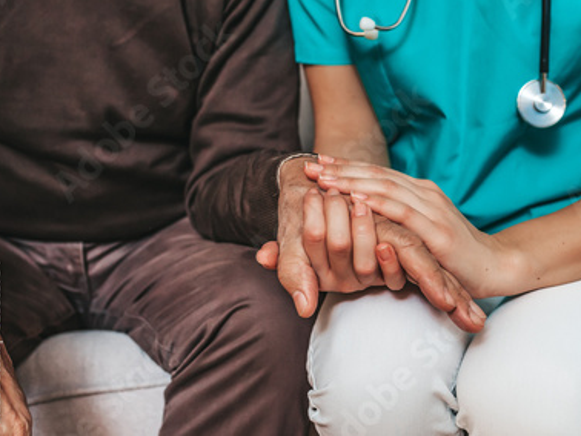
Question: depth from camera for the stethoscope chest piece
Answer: 107.6 cm

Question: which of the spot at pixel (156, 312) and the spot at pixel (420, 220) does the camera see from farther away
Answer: The spot at pixel (156, 312)

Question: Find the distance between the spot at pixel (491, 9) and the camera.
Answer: 111.1 cm

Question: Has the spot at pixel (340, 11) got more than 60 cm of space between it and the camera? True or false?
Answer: True

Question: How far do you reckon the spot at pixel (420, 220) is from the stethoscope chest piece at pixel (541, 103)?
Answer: 16.5 cm

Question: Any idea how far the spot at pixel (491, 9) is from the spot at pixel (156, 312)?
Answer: 43.2 cm

